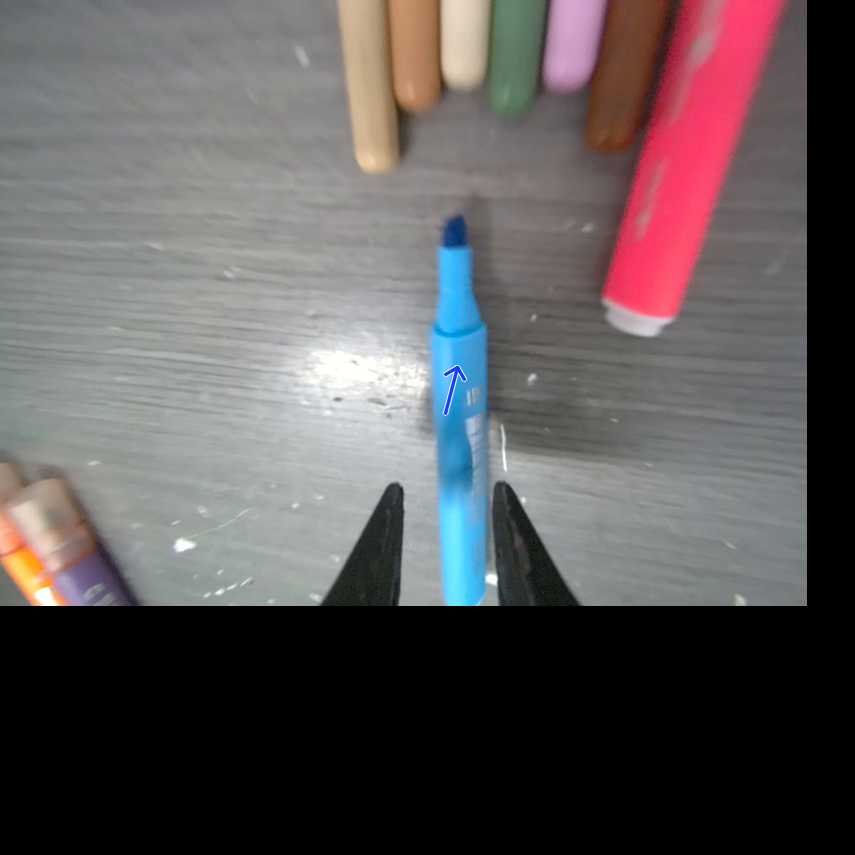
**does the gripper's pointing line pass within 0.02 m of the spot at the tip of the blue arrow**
no

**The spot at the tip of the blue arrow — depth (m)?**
Depth: 0.085 m.

